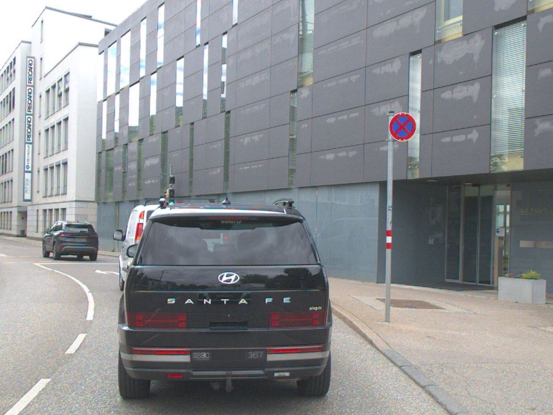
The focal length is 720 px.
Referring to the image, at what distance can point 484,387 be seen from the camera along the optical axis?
22.5 ft

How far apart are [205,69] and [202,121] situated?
2.18 metres

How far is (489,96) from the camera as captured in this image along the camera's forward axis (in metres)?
16.8

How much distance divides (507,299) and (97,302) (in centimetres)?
902

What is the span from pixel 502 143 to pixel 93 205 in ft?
140

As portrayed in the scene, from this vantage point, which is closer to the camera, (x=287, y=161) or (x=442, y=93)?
(x=442, y=93)

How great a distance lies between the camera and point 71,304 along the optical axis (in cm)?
1420

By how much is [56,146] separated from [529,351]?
57362mm

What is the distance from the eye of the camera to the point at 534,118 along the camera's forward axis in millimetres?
15564

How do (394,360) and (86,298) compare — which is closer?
(394,360)

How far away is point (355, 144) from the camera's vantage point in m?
21.6

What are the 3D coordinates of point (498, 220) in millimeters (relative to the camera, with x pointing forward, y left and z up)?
(20274, -6158, -342)

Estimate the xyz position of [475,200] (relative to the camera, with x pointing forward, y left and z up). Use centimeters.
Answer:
(2205, -601, 19)

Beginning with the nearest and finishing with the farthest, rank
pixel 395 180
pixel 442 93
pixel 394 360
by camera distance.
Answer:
pixel 394 360 → pixel 442 93 → pixel 395 180

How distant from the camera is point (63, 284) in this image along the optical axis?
1848 cm

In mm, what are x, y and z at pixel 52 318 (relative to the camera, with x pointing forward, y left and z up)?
(11973, 3758, -1775)

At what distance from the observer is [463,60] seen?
1764cm

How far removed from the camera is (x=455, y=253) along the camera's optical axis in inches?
861

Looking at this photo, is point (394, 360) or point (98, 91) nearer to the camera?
point (394, 360)

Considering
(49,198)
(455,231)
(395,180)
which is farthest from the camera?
(49,198)

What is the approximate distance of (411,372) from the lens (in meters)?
7.63

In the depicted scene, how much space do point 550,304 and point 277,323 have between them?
11263 mm

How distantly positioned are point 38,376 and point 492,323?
7175mm
